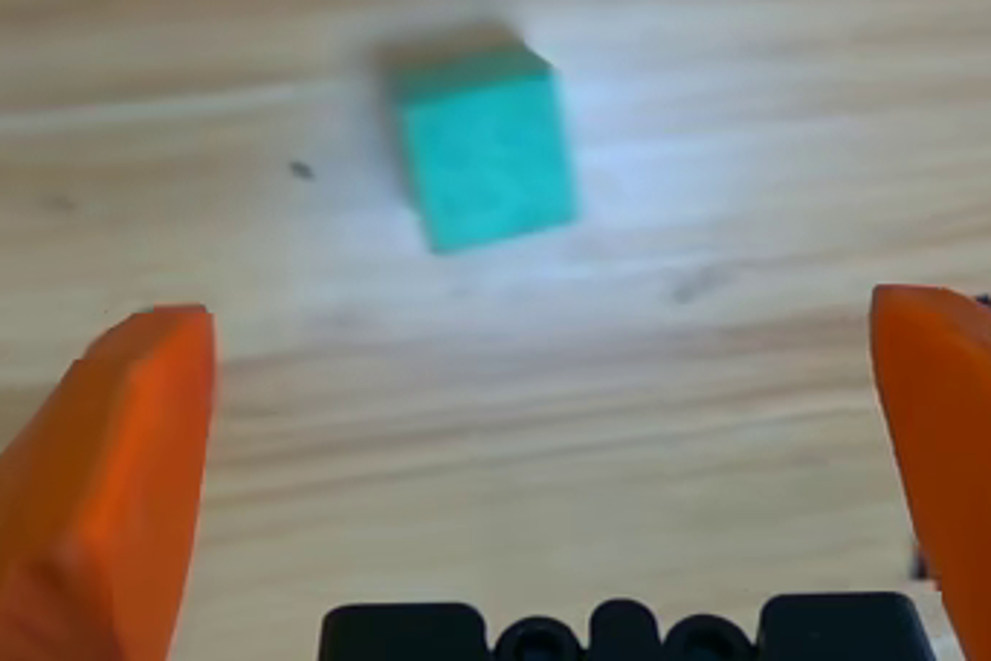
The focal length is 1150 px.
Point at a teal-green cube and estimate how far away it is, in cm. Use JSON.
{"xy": [473, 114], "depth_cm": 27.9}
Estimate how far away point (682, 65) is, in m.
0.323
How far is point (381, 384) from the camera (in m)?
0.344
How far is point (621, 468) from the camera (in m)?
0.365
